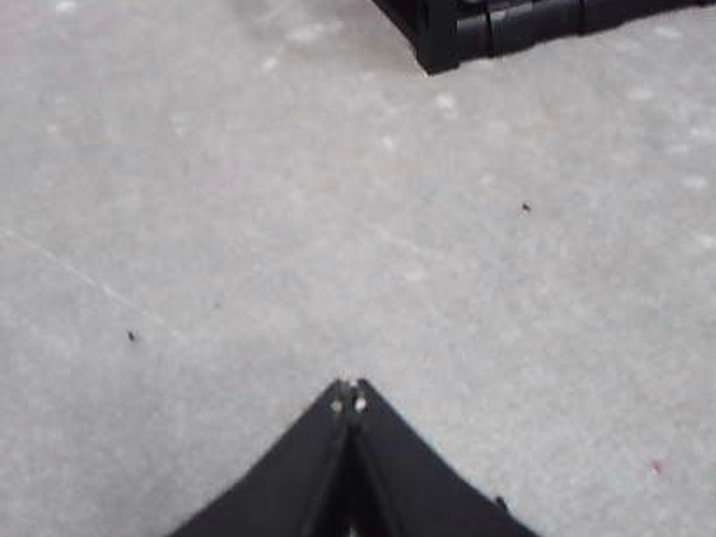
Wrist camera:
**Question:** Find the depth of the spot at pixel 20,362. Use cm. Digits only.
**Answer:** 24.8

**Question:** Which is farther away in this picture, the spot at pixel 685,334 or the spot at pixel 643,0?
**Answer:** spot at pixel 643,0

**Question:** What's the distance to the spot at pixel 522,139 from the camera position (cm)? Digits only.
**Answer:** 32.4

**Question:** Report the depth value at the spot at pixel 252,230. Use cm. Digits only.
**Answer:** 29.0

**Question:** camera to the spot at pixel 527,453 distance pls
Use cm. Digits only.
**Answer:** 21.8

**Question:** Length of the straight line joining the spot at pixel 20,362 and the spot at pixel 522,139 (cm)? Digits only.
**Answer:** 20.5

